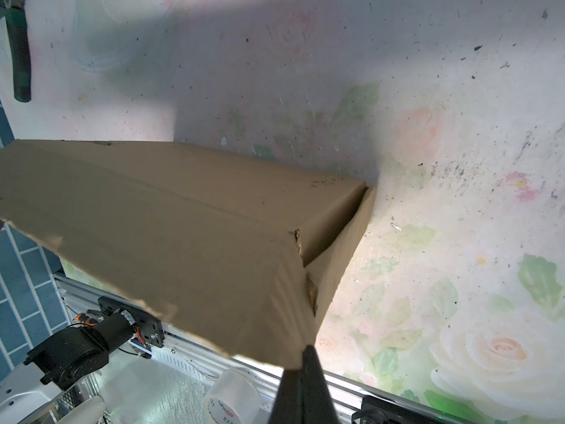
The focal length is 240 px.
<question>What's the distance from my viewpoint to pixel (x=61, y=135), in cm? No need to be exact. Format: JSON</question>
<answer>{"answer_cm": 49}</answer>
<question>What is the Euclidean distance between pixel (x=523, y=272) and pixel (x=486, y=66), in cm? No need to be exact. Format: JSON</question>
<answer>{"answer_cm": 17}</answer>
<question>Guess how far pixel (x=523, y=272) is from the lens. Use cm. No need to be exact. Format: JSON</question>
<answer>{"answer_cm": 20}</answer>
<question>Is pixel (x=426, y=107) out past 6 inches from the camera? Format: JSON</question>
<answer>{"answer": true}</answer>
